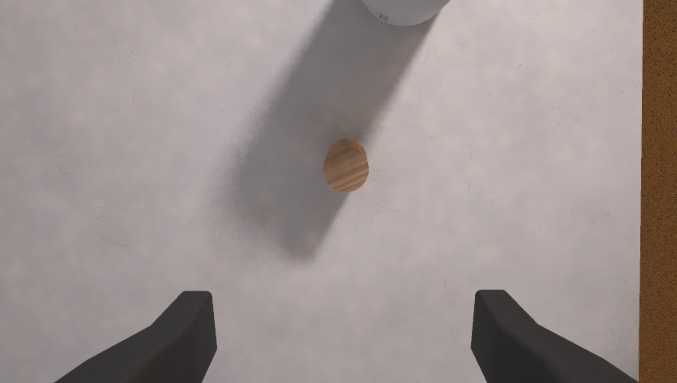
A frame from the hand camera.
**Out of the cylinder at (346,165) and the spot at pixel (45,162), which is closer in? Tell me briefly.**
The cylinder at (346,165), by the look of it.

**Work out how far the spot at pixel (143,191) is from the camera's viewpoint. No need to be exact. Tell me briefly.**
Its depth is about 334 mm.

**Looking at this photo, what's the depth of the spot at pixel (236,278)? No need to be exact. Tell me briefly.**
About 348 mm from the camera.

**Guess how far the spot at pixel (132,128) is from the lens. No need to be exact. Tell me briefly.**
Looks like 323 mm.

